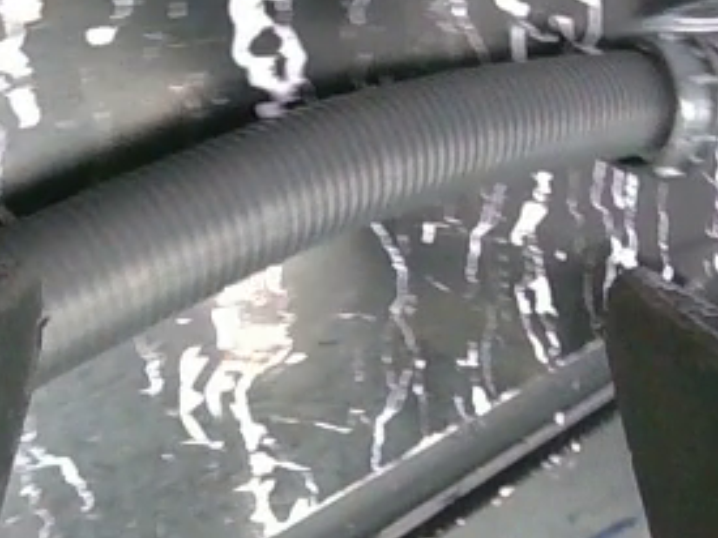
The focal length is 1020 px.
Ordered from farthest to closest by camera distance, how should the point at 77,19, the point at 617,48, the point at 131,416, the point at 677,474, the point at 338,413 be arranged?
the point at 617,48 → the point at 338,413 → the point at 131,416 → the point at 77,19 → the point at 677,474

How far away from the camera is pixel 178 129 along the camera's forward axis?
334 mm

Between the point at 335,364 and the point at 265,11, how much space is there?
0.14 meters

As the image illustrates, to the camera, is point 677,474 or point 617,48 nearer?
point 677,474

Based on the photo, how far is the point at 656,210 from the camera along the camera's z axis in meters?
0.52

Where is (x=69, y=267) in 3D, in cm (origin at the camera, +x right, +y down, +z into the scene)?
(-8.0, -0.1, 28.2)

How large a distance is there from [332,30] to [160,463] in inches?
6.48

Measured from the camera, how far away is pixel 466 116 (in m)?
0.37

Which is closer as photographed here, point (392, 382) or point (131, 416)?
point (131, 416)

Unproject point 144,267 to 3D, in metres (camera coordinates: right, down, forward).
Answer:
(-0.062, -0.001, 0.297)

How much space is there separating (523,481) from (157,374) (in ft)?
0.69

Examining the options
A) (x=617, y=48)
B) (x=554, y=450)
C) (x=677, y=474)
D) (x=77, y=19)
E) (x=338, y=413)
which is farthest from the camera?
(x=554, y=450)

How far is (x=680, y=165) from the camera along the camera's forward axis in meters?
0.46

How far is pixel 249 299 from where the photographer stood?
1.203ft

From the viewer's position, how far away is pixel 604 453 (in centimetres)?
52.5

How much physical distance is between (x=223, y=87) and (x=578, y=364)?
248 mm

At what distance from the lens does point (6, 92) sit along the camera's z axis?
29.4cm

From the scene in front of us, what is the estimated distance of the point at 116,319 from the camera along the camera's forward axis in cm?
29.3

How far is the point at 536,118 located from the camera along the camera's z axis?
38.9 centimetres

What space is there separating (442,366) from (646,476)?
0.30 metres

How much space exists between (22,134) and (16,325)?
0.576 ft

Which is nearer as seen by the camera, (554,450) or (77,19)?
(77,19)

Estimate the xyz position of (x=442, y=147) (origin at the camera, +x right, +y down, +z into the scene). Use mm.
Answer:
(30, -44, 366)
